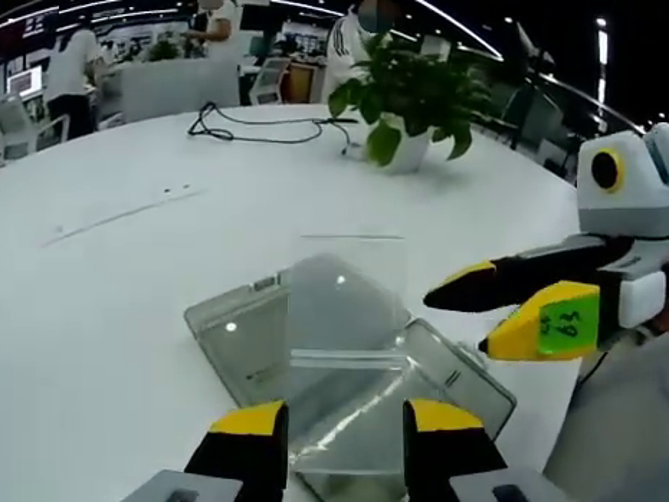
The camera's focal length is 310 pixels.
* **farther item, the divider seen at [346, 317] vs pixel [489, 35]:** pixel [489, 35]
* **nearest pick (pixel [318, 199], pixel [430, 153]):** pixel [318, 199]
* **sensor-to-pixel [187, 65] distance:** 0.842 m
